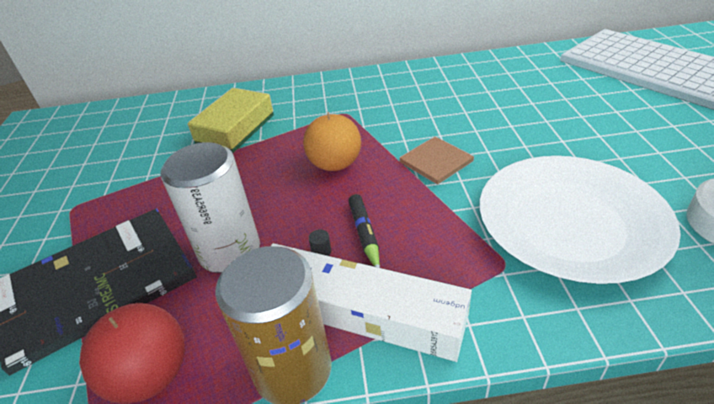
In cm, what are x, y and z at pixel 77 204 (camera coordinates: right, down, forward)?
(-34.9, 0.4, 59.8)

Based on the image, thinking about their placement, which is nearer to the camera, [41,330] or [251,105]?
[41,330]

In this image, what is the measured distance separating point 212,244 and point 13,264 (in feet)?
0.833

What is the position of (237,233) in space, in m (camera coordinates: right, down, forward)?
(-0.117, 0.031, 0.465)

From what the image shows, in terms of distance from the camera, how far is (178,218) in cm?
56.3

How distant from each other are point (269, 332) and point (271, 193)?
11.58 inches

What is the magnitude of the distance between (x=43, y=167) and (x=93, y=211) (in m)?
0.160

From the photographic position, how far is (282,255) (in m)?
0.338

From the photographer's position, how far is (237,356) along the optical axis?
419 mm

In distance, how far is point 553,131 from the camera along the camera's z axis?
2.091ft

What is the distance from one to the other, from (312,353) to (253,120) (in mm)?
415

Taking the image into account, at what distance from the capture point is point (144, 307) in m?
0.386

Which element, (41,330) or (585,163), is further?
(585,163)

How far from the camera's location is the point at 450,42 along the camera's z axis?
921 millimetres

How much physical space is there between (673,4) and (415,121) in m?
0.640

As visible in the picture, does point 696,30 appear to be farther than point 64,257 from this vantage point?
Yes

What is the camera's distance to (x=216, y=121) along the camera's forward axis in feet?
2.139

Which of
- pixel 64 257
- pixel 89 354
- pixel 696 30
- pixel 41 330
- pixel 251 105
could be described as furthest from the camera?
pixel 696 30

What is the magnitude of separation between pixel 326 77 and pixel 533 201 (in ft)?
1.394

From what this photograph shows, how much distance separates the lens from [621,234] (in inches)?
19.16

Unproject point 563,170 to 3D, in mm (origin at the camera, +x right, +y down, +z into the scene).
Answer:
(239, -36, 552)

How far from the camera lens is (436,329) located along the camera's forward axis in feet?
1.250

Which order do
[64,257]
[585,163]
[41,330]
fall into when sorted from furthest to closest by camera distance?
1. [585,163]
2. [64,257]
3. [41,330]
